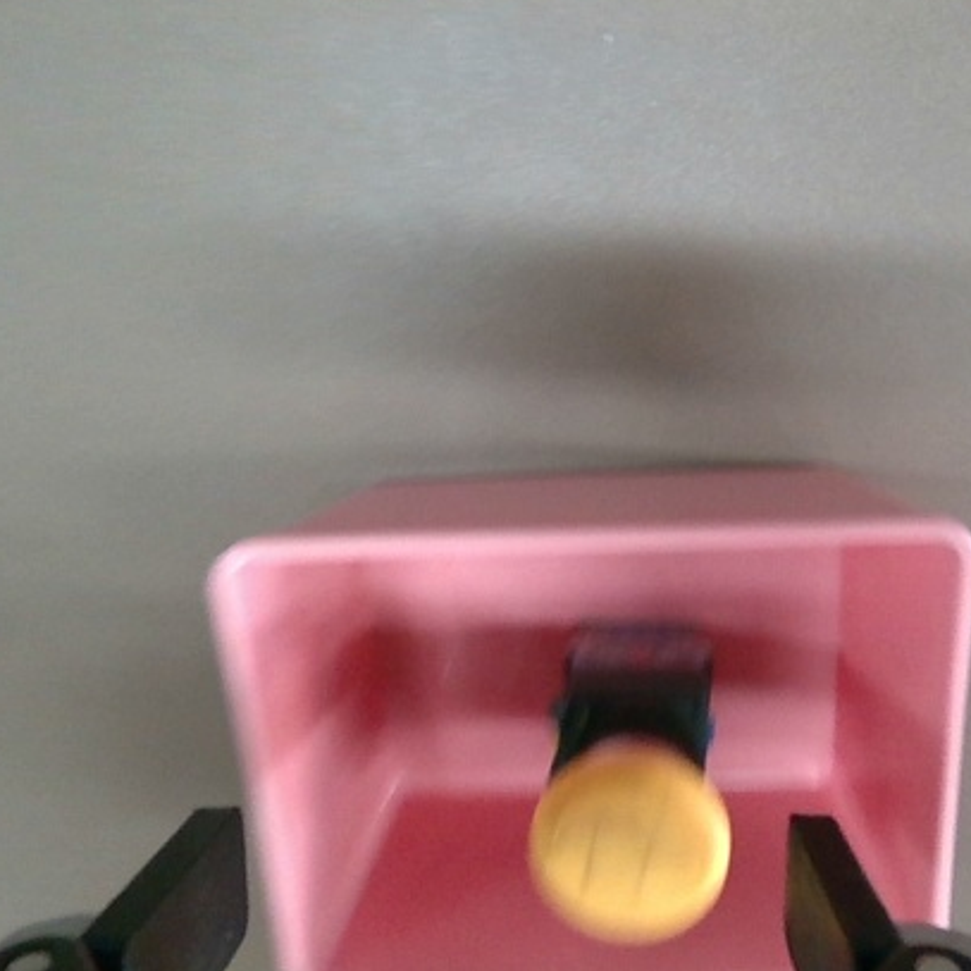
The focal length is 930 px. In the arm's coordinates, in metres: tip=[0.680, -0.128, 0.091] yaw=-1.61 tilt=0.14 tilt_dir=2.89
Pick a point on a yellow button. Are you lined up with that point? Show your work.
Yellow button: pixel (631, 838)
Spot straight below the gripper: (548, 668)
Gap right in the picture: about 0.019 m
Gap up in the picture: about -0.008 m
Picture right, in the arm's axes = (cos(yaw), sin(yaw)) = (cos(-1.61), sin(-1.61)) = (-0.039, -0.999)
Picture up, in the arm's axes = (-sin(yaw), cos(yaw)) = (0.999, -0.039)
Move = gap right * picture right + gap up * picture up = 0.019 * (-0.039, -0.999) + (-0.008) * (0.999, -0.039) = (-0.009, -0.019) m
Goal = tip + move = (0.680, -0.128) + (-0.009, -0.019) = (0.671, -0.147) m
Distance to move = sqrt((-0.009)^2 + (-0.019)^2) = 0.021 m
Lined up (within 0.02 m)? 0.021 >= 0.02, so no
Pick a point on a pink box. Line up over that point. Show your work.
Pink box: pixel (392, 631)
Spot straight below the gripper: (548, 668)
Gap right in the picture: about -0.044 m
Gap up in the picture: about 0.001 m
Picture right, in the arm's axes = (cos(yaw), sin(yaw)) = (cos(-1.61), sin(-1.61)) = (-0.039, -0.999)
Picture up, in the arm's axes = (-sin(yaw), cos(yaw)) = (0.999, -0.039)
Move = gap right * picture right + gap up * picture up = -0.044 * (-0.039, -0.999) + 0.001 * (0.999, -0.039) = (0.003, 0.044) m
Goal = tip + move = (0.680, -0.128) + (0.003, 0.044) = (0.683, -0.084) m
Distance to move = sqrt(0.003^2 + 0.044^2) = 0.044 m
Lined up before moving (within 0.02 m)? 0.044 >= 0.02, so no
